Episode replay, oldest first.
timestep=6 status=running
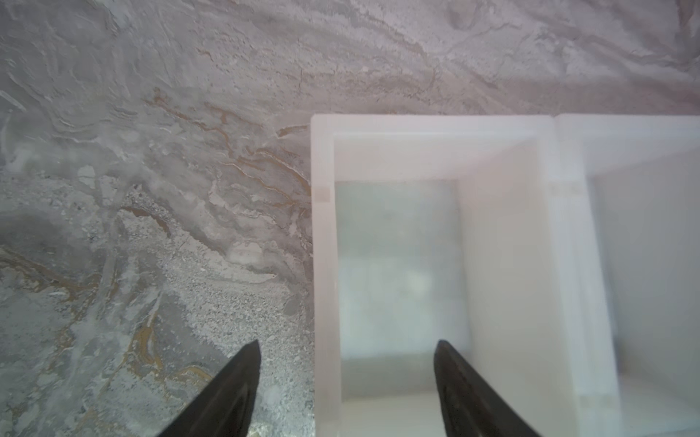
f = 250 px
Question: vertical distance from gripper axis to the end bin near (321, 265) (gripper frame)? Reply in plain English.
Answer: Shift 2.3 cm up to line up.

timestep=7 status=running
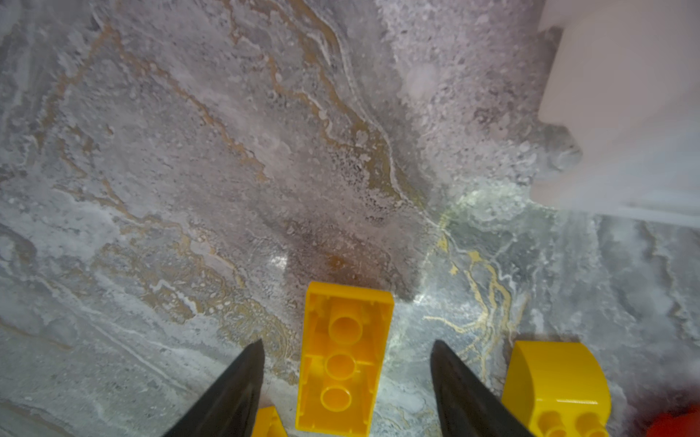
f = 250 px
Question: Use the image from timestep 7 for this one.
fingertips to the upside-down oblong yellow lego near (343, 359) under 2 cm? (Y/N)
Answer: Y

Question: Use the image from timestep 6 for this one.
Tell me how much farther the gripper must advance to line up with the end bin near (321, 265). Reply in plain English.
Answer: 2.3 cm along the approach axis.

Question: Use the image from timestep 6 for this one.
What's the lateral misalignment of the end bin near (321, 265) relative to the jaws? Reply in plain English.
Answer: About 1.0 cm to the left.

